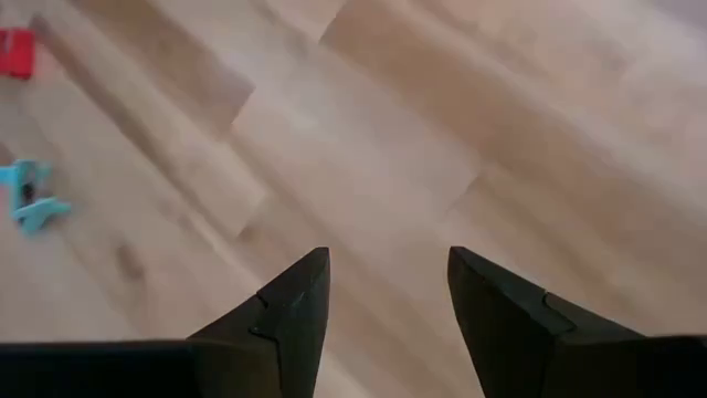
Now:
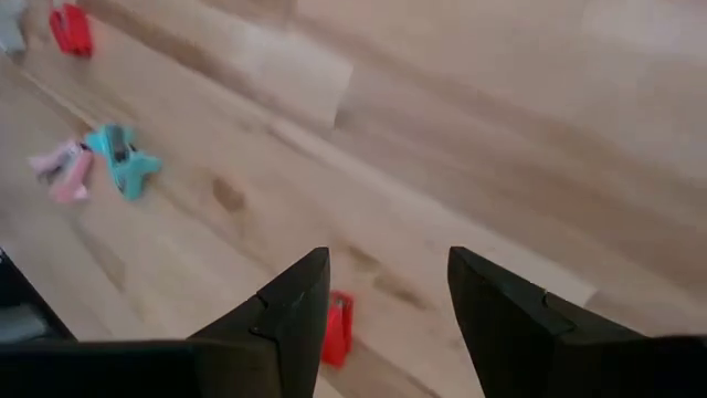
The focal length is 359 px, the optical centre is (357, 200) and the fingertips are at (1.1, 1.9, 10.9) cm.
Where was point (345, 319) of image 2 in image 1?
out of view
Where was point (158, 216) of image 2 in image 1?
[52, 258]
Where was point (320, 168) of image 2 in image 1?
[220, 269]
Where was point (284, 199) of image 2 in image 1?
[181, 285]
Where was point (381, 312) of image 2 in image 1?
out of view
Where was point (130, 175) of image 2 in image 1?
[34, 212]
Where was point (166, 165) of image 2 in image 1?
[75, 214]
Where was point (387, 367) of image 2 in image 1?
out of view
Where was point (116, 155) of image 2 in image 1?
[24, 188]
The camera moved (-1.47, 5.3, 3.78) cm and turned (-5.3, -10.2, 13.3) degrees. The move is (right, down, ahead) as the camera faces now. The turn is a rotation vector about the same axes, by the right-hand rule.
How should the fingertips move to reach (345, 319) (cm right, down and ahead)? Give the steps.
In image 1: out of view, so can't triangulate
Depth by eye ≈ 19.9 cm
Right of the camera = (x - centre x) · depth / focal length = (345 - 357) · 19.9 / 359 = -0.7 cm
Down from the camera = (y - centre y) · depth / focal length = (319 - 200) · 19.9 / 359 = 6.6 cm
From the fingertips = (right, down, depth) - fingertips = (-0.7, 6.6, 19.9) - (1.1, 1.9, 10.9) = (-1.8, 4.7, 9.0) cm
Between the fingers? no
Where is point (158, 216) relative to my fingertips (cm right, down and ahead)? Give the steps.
In image 1: (52, 258)
Lens distortion: small
Without the rotation = (52, 258) rotated by (5.3, 10.2, -13.3) degrees = (166, 273)
Parallax in y = 273 - 216 = 57 px
Pixels from centre = 273 - 200 = 73 px
Depth = (focal length · move down - pixels from centre · move ahead) / parallax = (359 · 5.3 - 73 · 3.78) / 57 = (1902.7 - 275.94) / 57 = 1626.76 / 57 = 28.5 cm
Right of the camera ≈ -16.0 cm
Down from the camera ≈ 1.3 cm
From the fingertips = (right, down, depth) - fingertips = (-16.0, 1.3, 28.5) - (1.1, 1.9, 10.9) = (-17.1, -0.6, 17.6) cm
Between the fingers? no
